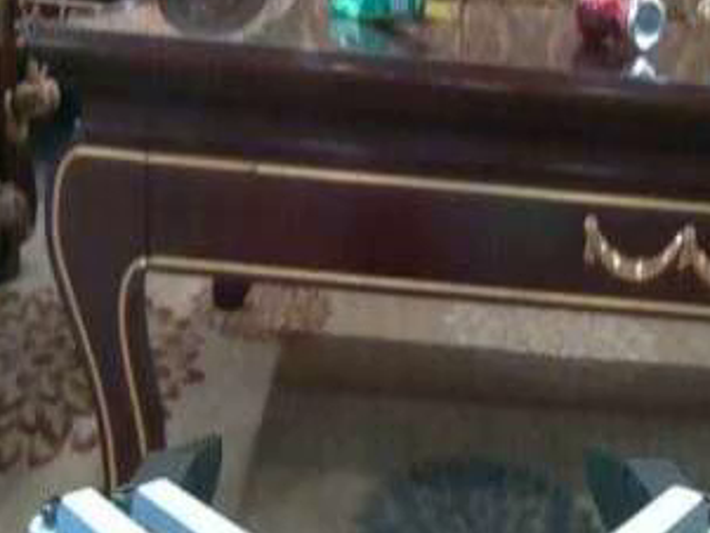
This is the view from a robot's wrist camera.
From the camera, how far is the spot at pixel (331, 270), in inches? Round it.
Around 35 in

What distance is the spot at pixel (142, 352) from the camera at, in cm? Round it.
Around 94 cm

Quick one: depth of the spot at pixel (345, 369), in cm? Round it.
Around 147 cm

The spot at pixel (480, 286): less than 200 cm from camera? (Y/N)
Y

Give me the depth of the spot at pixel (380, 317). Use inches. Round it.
Around 66 in

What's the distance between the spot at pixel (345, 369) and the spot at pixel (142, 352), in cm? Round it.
Around 59 cm

